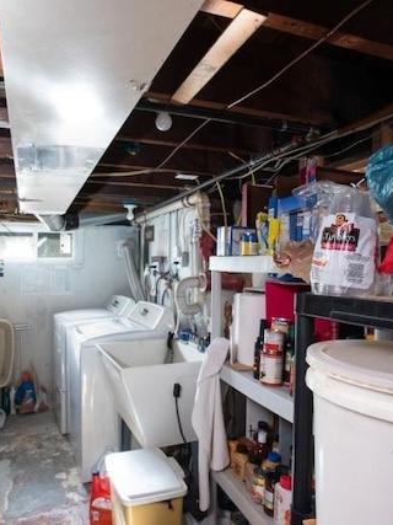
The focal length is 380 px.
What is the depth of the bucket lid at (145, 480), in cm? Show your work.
Edge pixels: (107, 475), (184, 476)
True size ≈ 37.1 cm
Size in pixels = √((184 - 107)² + (476 - 475)²) = 77 px
Depth = focal length · true size / size in pixels = 380 · 37.1 / 77 = 183.1 cm
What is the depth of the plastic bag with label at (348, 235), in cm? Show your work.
Edge pixels: (349, 187), (341, 295)
True size ≈ 21.4 cm
Size in pixels = √((349 - 341)² + (295 - 187)²) = 108 px
Depth = focal length · true size / size in pixels = 380 · 21.4 / 108 = 75.3 cm
